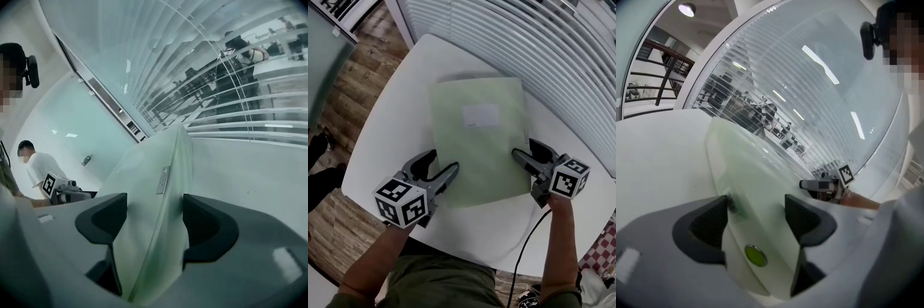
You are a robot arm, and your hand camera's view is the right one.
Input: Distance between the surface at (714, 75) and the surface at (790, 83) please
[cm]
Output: 30.8 centimeters.
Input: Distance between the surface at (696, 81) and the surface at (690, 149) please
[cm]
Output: 32.3 centimeters.
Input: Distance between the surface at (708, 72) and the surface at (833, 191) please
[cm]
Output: 59.3 centimeters.
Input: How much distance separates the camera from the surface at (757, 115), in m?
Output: 0.371 meters.
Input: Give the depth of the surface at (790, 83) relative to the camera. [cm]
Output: 31.2 centimeters.
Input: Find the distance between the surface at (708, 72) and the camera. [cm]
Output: 22.5 centimeters.
